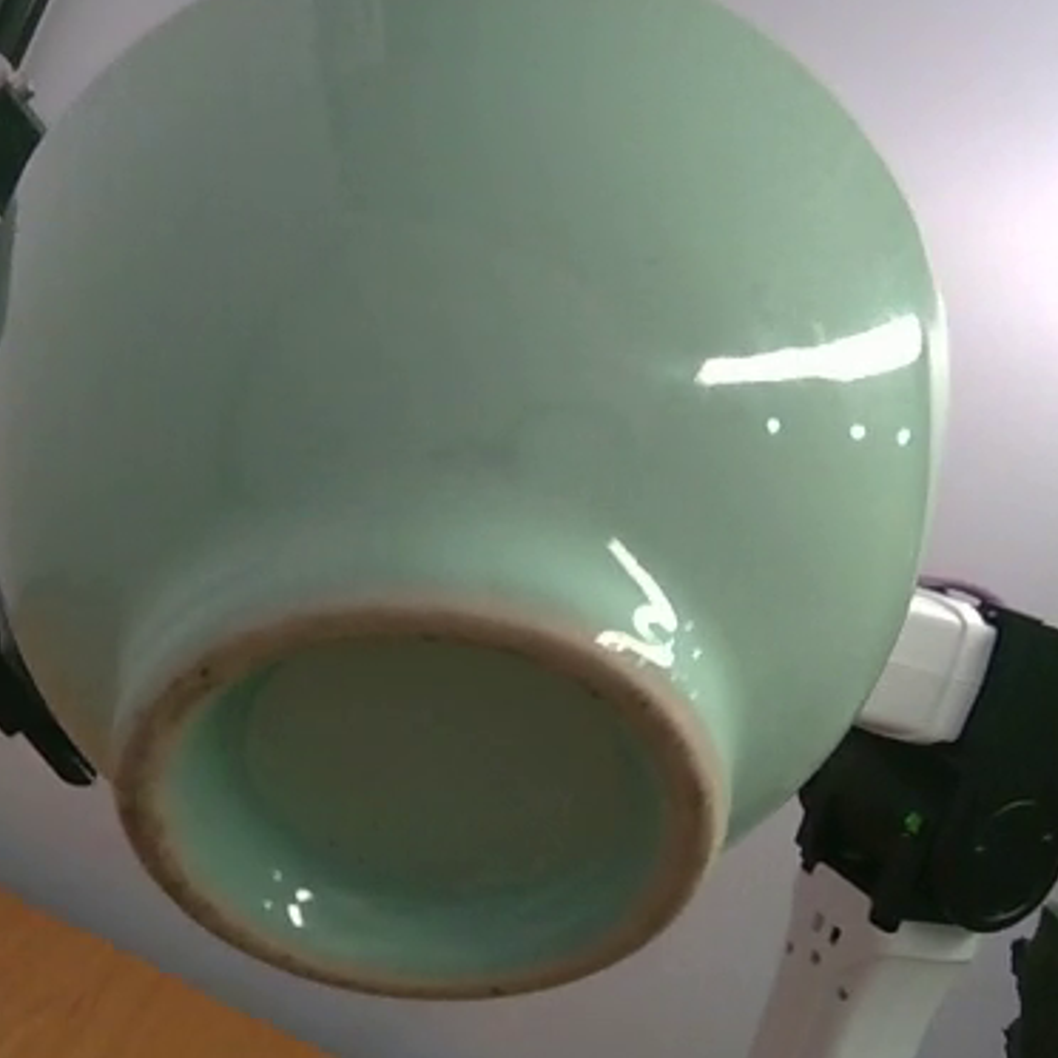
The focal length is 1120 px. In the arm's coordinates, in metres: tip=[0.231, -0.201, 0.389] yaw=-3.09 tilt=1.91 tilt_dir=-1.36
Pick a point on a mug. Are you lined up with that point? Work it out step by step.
Mug: pixel (456, 413)
Where the gripper would land if lowered vertically: (484, 973)
Gap right in the picture: about -0.021 m
Gap up in the picture: about -0.004 m
Picture right, in the arm's axes = (cos(yaw), sin(yaw)) = (cos(-3.09), sin(-3.09)) = (-0.999, -0.052)
Picture up, in the arm's axes = (-sin(yaw), cos(yaw)) = (0.052, -0.999)
Move = gap right * picture right + gap up * picture up = -0.021 * (-0.999, -0.052) + (-0.004) * (0.052, -0.999) = (0.021, 0.005) m
Goal = tip + move = (0.231, -0.201) + (0.021, 0.005) = (0.252, -0.196) m
Length of the move = sqrt(0.021^2 + 0.005^2) = 0.022 m
Lined up (within 0.02 m)? 0.022 >= 0.02, so no
